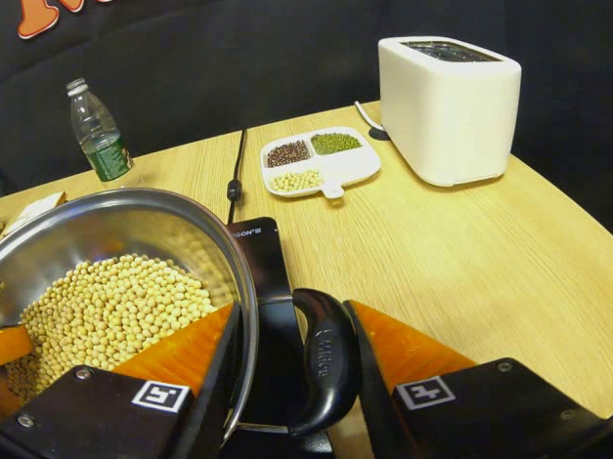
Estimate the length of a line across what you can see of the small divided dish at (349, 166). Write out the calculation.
Real size ~ 15.4 cm
Edges: (262, 176), (376, 154)
Size in the image = sqrt((376 - 262)**2 + (176 - 154)**2) = 116 px
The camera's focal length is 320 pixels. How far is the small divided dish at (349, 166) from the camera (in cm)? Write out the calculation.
Distance from the camera = focal length * real size / size in the image = 320 * 15.4 / 116 = 42.5 cm
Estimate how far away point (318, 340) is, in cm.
11.4
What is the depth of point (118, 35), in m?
0.510
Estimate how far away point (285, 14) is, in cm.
53.0
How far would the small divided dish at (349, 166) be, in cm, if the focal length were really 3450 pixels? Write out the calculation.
Distance from the camera = focal length * real size / size in the image = 3450 * 15.4 / 116 = 458.0 cm
